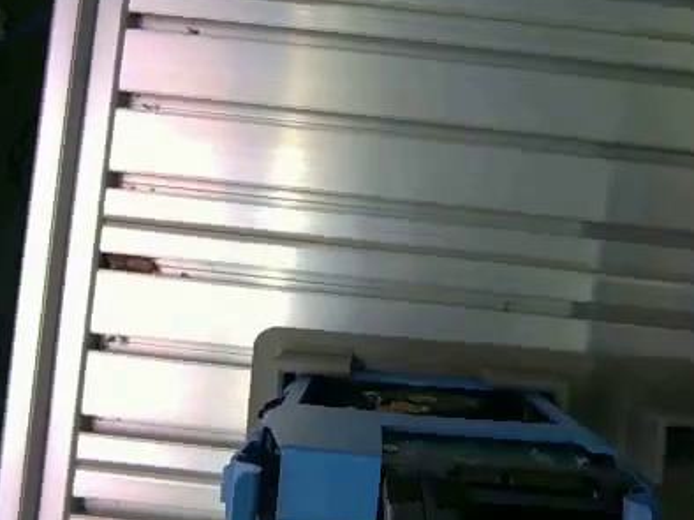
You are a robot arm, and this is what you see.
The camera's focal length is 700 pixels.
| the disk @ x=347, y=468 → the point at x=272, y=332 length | 16 centimeters |
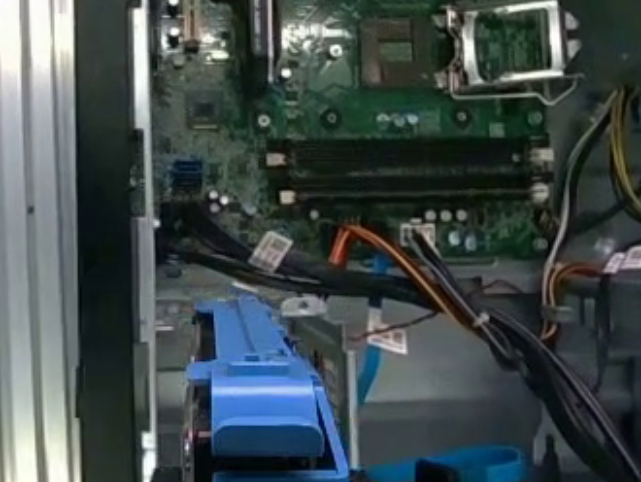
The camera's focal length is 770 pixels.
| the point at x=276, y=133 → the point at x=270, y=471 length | 33 centimeters |
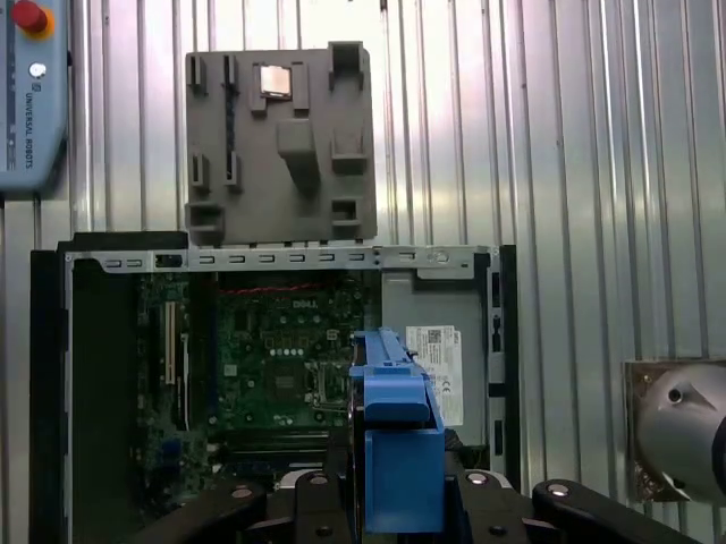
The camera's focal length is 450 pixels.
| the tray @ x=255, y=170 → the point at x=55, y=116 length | 21 centimeters |
